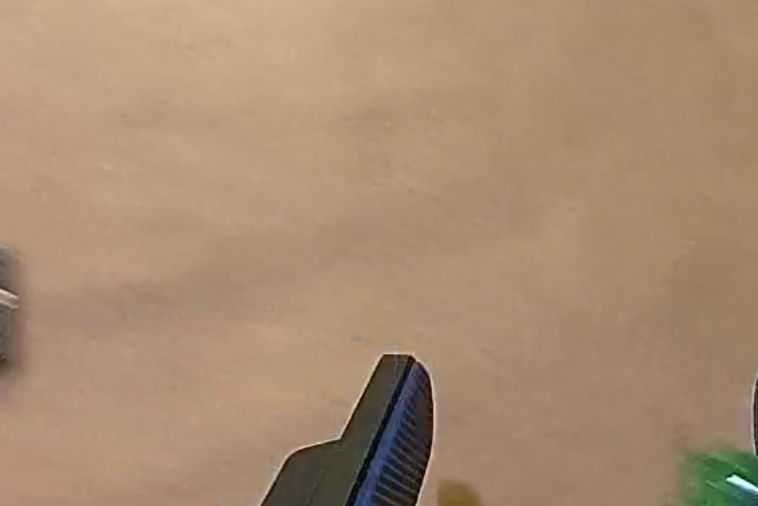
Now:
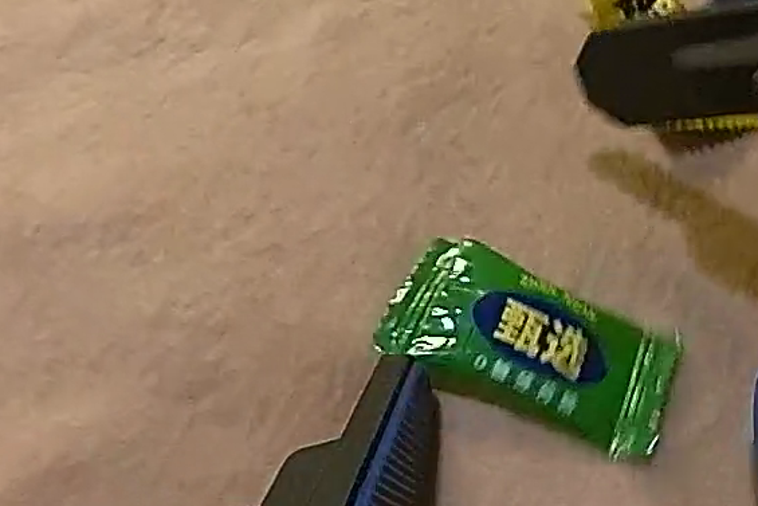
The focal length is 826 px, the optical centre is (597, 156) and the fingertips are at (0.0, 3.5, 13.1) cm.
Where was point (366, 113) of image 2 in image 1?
[639, 309]
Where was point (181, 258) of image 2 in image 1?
[501, 455]
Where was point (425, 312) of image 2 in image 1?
[721, 497]
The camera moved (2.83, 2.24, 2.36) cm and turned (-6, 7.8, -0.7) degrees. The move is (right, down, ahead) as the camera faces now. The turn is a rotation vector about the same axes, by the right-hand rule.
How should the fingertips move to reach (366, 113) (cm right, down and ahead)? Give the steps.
In image 1: (639, 309)
Lens distortion: small
Without the rotation = (639, 309) rotated by (6, -7.8, 0.7) degrees = (525, 221)
Parallax in x = 525 − 366 = 159 px
Pixels from centre = 525 − 597 = -72 px
Depth = (focal length × move right − pixels from centre × move ahead) ÷ parallax = (826 × 2.83 − (-72) × 2.36) ÷ 159 = (2337.58 − (-169.92)) ÷ 159 = 2507.5 ÷ 159 = 15.8 cm
Right of the camera = (x − centre x) × depth ÷ focal length = (366 − 597) × 15.8 ÷ 826 = -4.4 cm
Down from the camera = (y − centre y) × depth ÷ focal length = (113 − 156) × 15.8 ÷ 826 = -0.8 cm
From the fingertips = (right, down, depth) − fingertips = (-4.4, -0.8, 15.8) − (0.0, 3.5, 13.1) = (-4.4, -4.3, 2.7) cm
If I closed now, would that point be between the fingertips? no
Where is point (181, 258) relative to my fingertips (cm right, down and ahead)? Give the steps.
In image 1: (501, 455)
Lens distortion: too large to triangulate
Depth ≈ 12.3 cm
Right of the camera ≈ -6.8 cm
Down from the camera ≈ 1.7 cm
From the fingertips = (right, down, depth) − fingertips = (-6.8, 1.7, 12.3) − (0.0, 3.5, 13.1) = (-6.8, -1.8, -0.8) cm
If I closed now, would that point be between the fingertips? no
